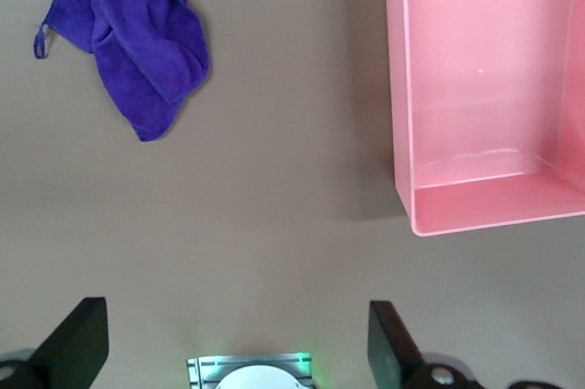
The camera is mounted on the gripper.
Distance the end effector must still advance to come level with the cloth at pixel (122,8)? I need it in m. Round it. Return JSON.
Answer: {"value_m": 0.35}
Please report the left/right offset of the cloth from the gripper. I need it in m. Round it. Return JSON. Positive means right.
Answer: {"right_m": -0.15}
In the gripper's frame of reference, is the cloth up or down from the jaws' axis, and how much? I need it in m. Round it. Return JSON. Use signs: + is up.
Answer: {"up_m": 0.18}
